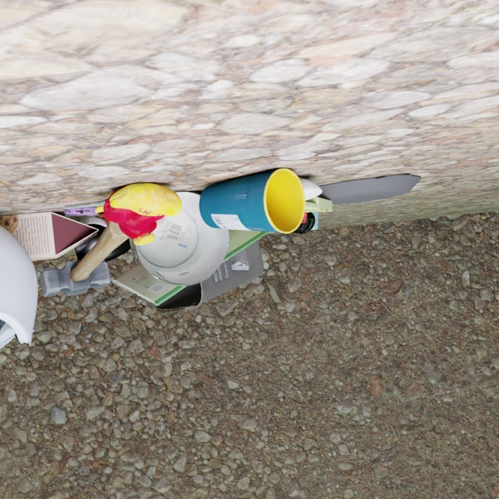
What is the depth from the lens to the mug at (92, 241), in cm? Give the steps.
Edge pixels: (74, 248), (130, 248)
Actual size parallel to the image plane ≈ 10.4 cm
Size in pixels = 130 − 74 = 56 px
Focal length ≈ 640 px
Distance from the camera = focal length × actual size / size in pixels = 640 × 10.4 / 56 = 118.9 cm
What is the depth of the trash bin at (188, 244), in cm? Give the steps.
Edge pixels: (200, 195), (143, 266)
Actual size parallel to the image plane ≈ 13.8 cm
Size in pixels = √((200 − 143)² + (266 − 195)²) = 91 px
Distance from the camera = focal length × actual size / size in pixels = 640 × 13.8 / 91 = 97.1 cm
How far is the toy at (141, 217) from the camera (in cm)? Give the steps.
Edge pixels: (168, 187), (124, 234)
Actual size parallel to the image plane ≈ 8.1 cm
Size in pixels = √((168 − 124)² + (234 − 187)²) = 64 px
Distance from the camera = focal length × actual size / size in pixels = 640 × 8.1 / 64 = 81.0 cm
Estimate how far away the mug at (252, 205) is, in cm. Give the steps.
Edge pixels: (199, 201), (305, 201)
Actual size parallel to the image plane ≈ 13.3 cm
Size in pixels = 305 − 199 = 106 px
Distance from the camera = focal length × actual size / size in pixels = 640 × 13.3 / 106 = 80.3 cm
